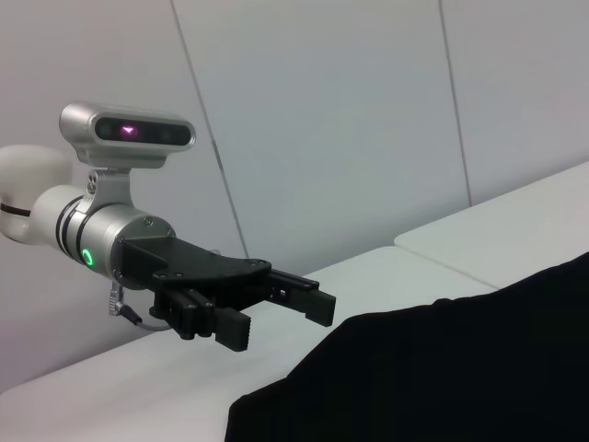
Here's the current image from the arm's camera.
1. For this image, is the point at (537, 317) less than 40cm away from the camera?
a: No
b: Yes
a
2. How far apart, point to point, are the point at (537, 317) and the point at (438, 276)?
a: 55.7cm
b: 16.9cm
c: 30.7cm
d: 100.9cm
b
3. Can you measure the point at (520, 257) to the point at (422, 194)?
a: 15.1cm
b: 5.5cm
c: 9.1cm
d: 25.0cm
d
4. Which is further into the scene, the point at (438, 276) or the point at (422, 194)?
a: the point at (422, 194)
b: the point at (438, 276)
a
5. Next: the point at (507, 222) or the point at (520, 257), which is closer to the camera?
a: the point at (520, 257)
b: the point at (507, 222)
a
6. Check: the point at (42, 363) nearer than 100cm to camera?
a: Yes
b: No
a
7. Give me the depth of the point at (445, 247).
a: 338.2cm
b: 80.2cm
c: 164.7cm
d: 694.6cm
b
